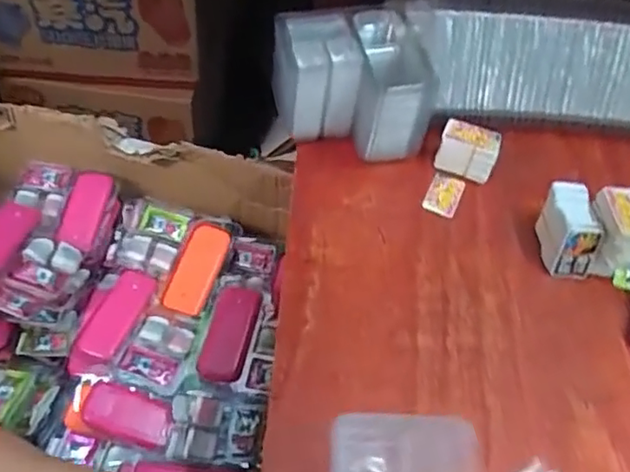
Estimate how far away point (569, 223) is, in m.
0.513
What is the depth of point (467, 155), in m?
0.578
